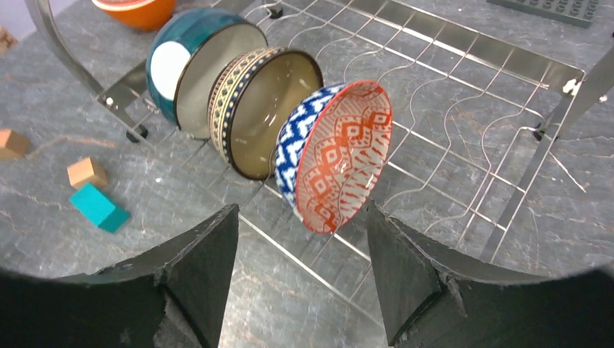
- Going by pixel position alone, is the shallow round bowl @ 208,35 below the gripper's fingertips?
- No.
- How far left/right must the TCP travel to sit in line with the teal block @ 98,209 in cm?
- 20.0cm left.
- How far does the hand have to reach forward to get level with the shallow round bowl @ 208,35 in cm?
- 14.2cm.
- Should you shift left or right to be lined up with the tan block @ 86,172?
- Left.
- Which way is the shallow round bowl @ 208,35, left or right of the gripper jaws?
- Left.
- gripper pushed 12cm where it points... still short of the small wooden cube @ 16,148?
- Yes.
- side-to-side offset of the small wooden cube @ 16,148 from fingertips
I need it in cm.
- 33.9cm left.
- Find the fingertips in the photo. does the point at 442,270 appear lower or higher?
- Lower.
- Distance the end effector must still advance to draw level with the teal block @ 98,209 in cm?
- 8.4cm.
